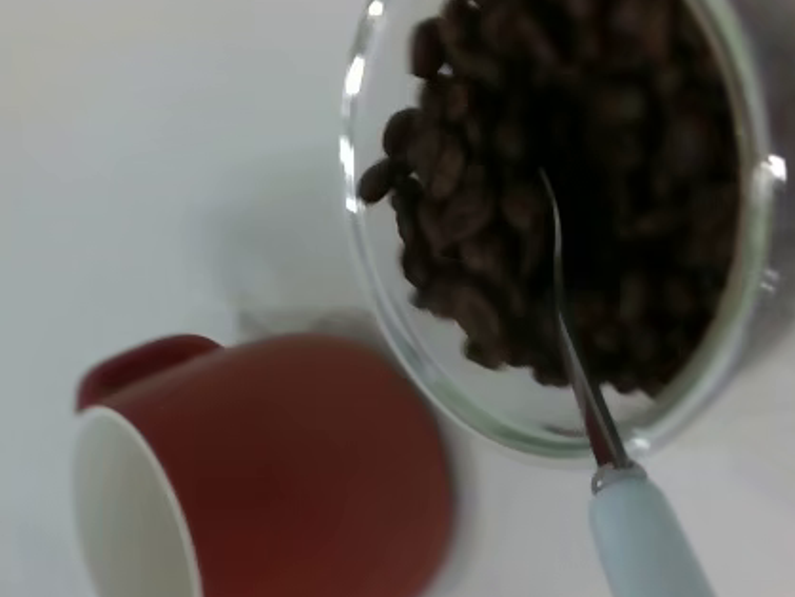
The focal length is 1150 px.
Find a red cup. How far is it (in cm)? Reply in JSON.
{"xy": [265, 493], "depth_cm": 29.2}
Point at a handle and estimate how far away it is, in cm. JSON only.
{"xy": [143, 362], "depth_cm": 37.6}
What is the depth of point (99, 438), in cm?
33.2
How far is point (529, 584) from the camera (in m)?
0.317
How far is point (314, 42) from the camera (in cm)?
34.1
